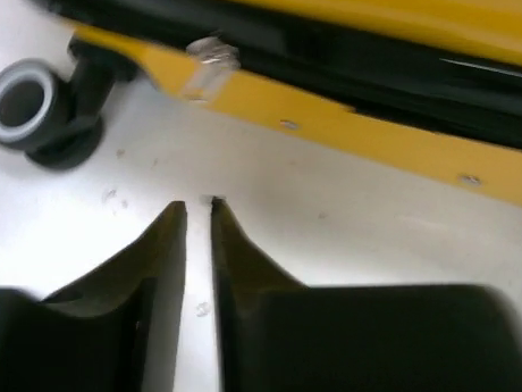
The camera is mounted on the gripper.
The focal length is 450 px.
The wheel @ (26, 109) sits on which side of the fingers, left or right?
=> left
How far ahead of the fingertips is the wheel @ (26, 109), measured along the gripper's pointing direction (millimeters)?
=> 104 millimeters
